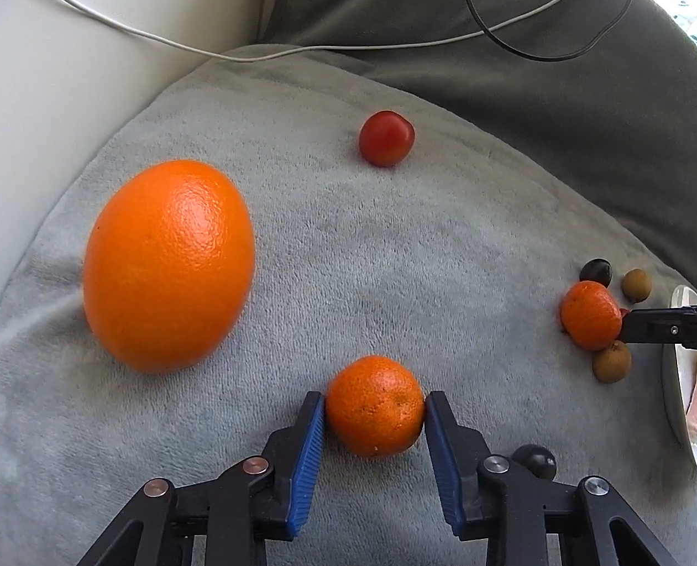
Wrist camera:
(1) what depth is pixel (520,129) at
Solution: I'd say 0.241 m.
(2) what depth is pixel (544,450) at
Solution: I'd say 0.119 m.
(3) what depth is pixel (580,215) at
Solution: I'd say 0.223 m.
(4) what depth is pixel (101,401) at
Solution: I'd say 0.100 m.
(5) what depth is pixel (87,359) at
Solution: I'd say 0.106 m.
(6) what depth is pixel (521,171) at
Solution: I'd say 0.222 m.
